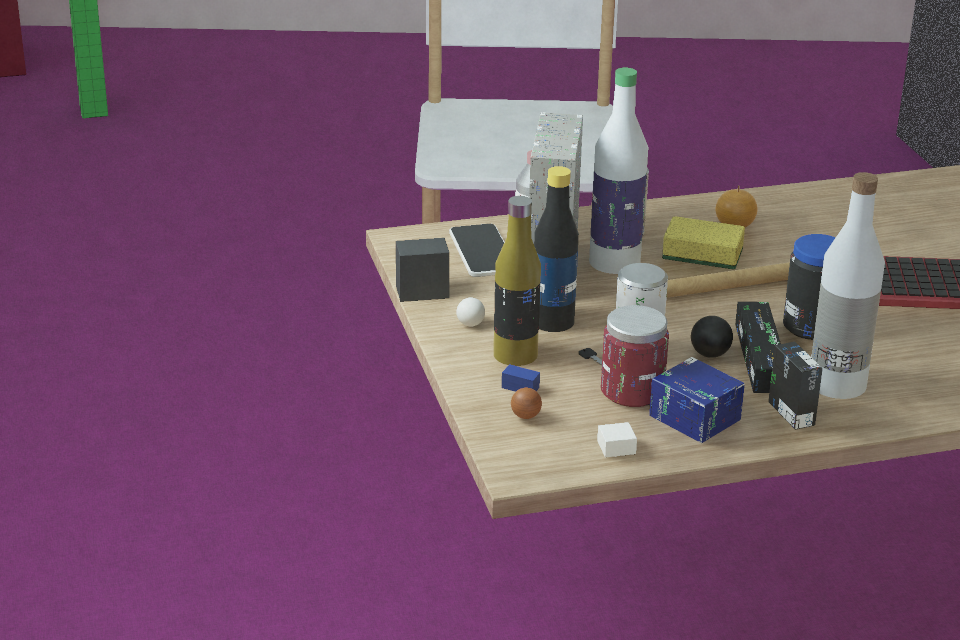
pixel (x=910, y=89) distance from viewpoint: 4.94 metres
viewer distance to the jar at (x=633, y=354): 2.27 metres
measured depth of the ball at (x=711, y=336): 2.39 metres
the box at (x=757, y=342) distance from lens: 2.39 metres
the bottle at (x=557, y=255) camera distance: 2.42 metres
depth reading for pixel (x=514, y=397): 2.28 metres
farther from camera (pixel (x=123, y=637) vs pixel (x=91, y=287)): Pixel (x=91, y=287)
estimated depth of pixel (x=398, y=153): 4.90 metres
